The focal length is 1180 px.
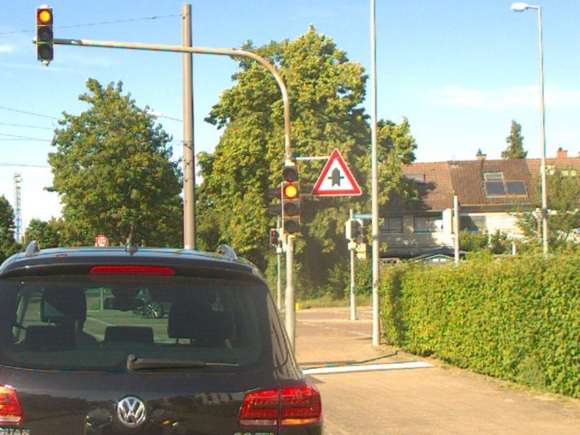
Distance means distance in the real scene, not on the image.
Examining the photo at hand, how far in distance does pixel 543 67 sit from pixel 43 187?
1642 inches

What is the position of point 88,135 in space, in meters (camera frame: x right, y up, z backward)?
(-11.55, 4.54, -67.57)

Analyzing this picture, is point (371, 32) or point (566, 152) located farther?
point (566, 152)

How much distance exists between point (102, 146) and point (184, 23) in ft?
54.3

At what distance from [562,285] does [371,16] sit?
1086 cm

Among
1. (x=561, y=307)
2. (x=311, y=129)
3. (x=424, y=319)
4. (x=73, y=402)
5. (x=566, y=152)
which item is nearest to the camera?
(x=73, y=402)

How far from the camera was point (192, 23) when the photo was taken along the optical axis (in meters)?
52.1

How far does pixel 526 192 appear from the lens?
74.5 meters

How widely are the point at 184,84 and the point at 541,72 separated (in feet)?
72.8

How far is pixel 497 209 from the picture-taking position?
74523 millimetres

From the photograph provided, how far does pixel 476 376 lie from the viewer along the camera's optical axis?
17160mm

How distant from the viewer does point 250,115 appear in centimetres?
5081

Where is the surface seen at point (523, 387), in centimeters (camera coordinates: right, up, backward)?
(293, -206, -1534)

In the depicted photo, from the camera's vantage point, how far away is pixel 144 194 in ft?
221

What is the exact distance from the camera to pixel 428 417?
40.5 ft

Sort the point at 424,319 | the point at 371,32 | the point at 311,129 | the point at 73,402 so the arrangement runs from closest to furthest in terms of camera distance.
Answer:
1. the point at 73,402
2. the point at 424,319
3. the point at 371,32
4. the point at 311,129

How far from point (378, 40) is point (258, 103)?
27.3m

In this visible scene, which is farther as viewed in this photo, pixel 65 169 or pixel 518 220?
pixel 65 169

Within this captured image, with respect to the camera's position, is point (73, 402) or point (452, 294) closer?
point (73, 402)

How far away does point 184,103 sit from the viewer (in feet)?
170

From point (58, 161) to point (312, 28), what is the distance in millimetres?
23228

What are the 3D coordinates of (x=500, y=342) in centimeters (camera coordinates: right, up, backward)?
(286, -164, -1658)

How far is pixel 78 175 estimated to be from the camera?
67382 millimetres
